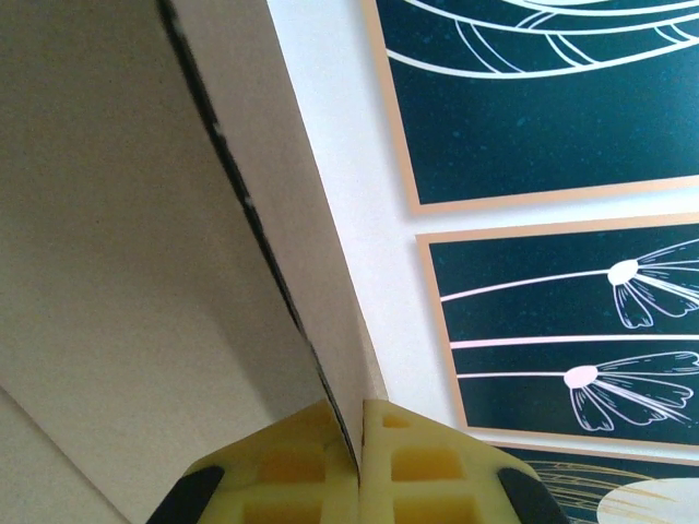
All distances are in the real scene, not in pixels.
- Euclidean distance the spot at (429, 26) to the spot at (666, 87): 16cm
- the spot at (505, 296) distance from the spot at (576, 36): 23cm
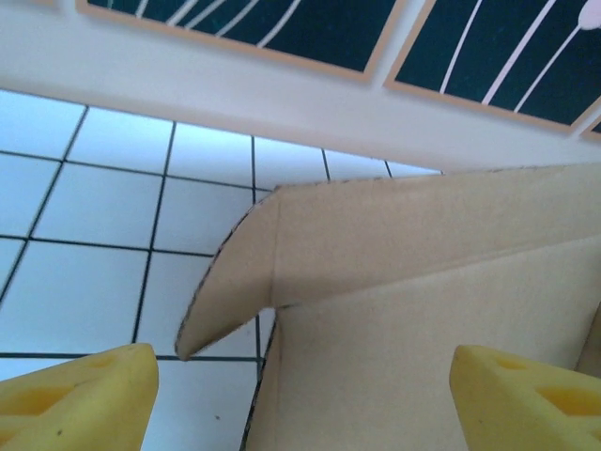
- Euclidean distance the spot at (490, 96) to the spot at (600, 105): 18cm
- the spot at (487, 282) distance from the spot at (42, 275): 33cm
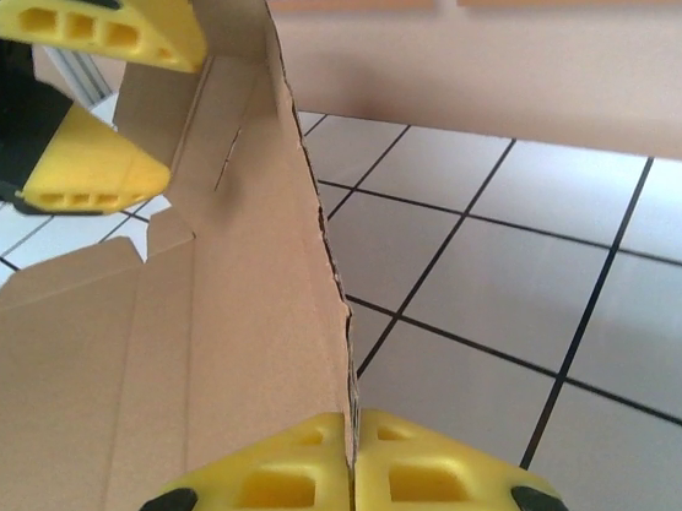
- Euclidean distance the spot at (579, 418) to the spot at (662, 405): 4cm
- the spot at (425, 12) distance from the spot at (296, 435): 39cm
